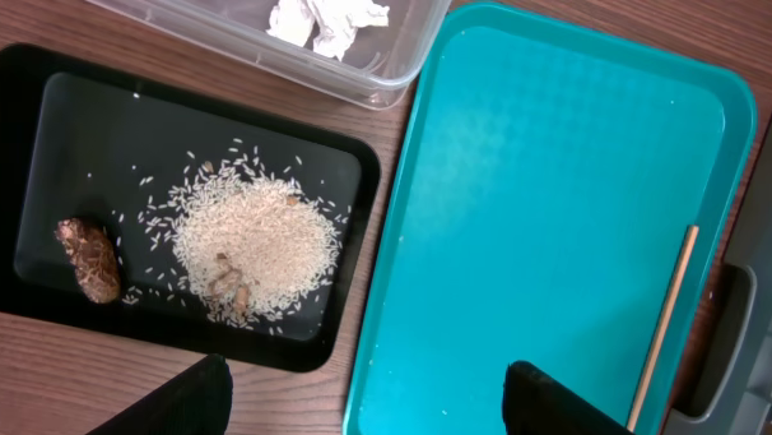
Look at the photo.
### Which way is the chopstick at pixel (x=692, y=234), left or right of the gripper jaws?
right

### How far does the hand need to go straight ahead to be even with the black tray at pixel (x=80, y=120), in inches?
9.7 in

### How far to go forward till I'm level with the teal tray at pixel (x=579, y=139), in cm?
29.0 cm

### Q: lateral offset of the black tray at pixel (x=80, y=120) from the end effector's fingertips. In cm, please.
22.0 cm to the left

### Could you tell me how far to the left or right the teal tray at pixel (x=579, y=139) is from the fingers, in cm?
18.4 cm to the right

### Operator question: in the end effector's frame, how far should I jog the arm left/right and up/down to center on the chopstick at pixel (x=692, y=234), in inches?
11.9 in to the right / 3.9 in down

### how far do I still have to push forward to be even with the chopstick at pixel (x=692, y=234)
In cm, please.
27.5 cm

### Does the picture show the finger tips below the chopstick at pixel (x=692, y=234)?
yes

